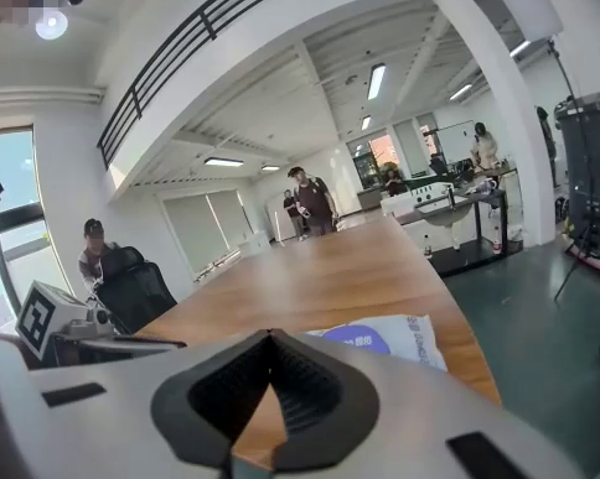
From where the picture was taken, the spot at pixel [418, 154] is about 5.30 m away.
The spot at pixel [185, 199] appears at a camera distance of 4.36 m.
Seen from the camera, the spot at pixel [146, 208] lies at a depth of 3.26 m.
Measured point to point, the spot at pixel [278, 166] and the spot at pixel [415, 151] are 4.41 m apart.
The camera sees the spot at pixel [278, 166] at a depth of 5.67 m.
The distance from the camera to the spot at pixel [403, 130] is 5.15 m.
